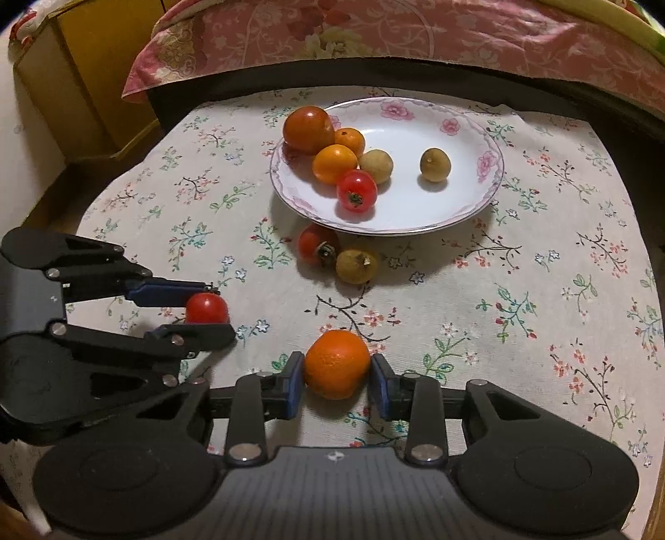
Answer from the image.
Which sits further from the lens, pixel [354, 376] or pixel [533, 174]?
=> Pixel [533, 174].
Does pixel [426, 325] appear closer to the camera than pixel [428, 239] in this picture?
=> Yes.
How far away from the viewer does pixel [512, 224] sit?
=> Approximately 20.6 cm.
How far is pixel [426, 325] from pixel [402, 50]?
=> Approximately 30.8 cm.
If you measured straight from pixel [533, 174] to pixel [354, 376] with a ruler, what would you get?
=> Approximately 24.6 cm.
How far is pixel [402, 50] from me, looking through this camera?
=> Approximately 26.9 cm.
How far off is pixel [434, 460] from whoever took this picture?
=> Approximately 5.3 cm.
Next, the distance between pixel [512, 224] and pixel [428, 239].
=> Approximately 7.3 cm.
